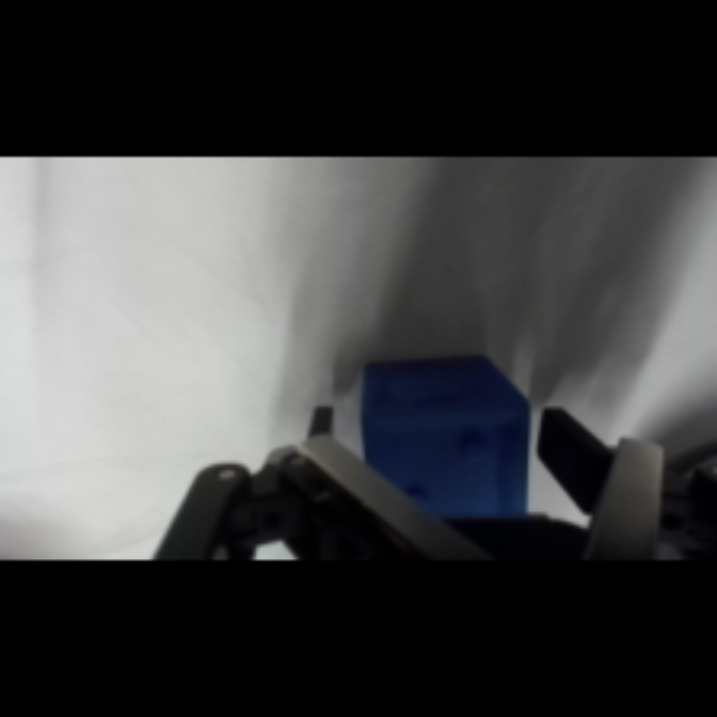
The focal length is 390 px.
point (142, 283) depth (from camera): 0.170 meters
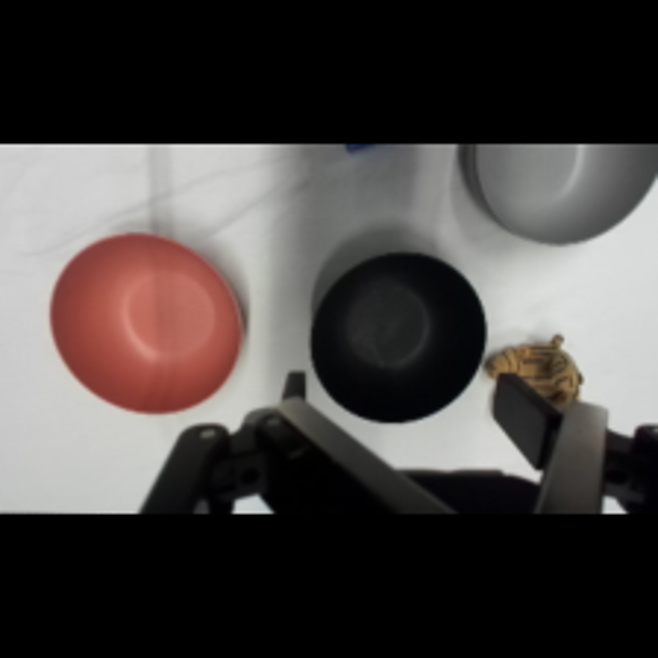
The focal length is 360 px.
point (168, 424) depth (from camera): 0.421 meters
